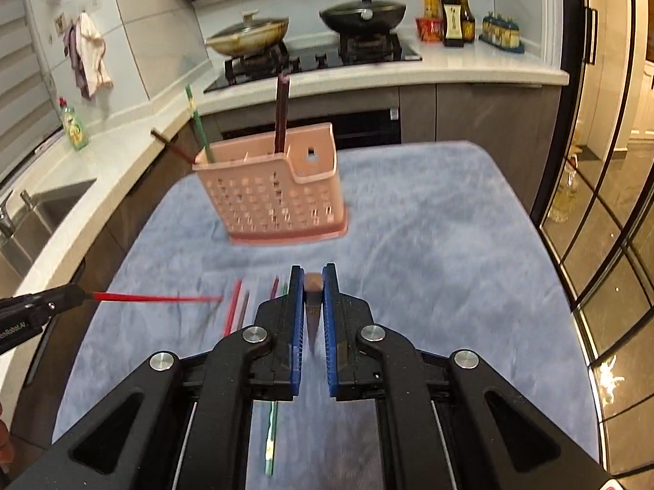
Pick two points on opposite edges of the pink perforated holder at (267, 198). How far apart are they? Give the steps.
Actual size ≈ 16.2 cm
Opposite edges: (260, 134), (279, 244)
Size in the image = √((279 − 260)² + (244 − 134)²) = 112 px
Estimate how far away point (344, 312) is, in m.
0.09
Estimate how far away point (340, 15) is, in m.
0.88
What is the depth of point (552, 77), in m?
0.71
